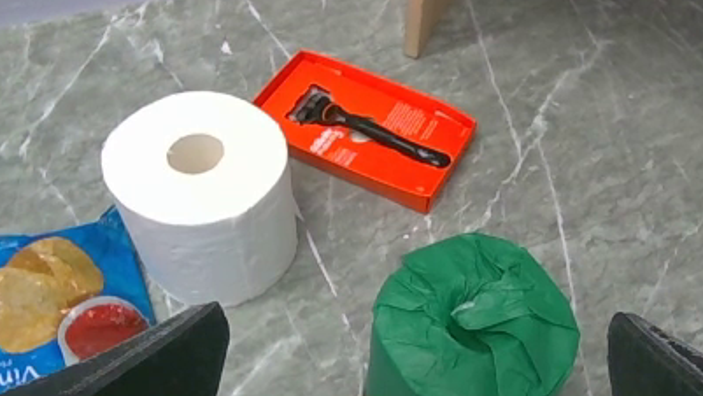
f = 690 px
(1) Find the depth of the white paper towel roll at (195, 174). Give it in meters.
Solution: Roughly 0.441 meters.
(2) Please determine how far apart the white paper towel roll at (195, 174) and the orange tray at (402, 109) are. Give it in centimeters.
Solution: The distance is about 20.6 centimeters.
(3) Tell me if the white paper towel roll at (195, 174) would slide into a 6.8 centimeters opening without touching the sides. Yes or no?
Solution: No.
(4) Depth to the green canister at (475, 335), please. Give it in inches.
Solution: About 14.5 inches from the camera.
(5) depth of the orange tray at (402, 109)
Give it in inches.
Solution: It's about 23.2 inches away.
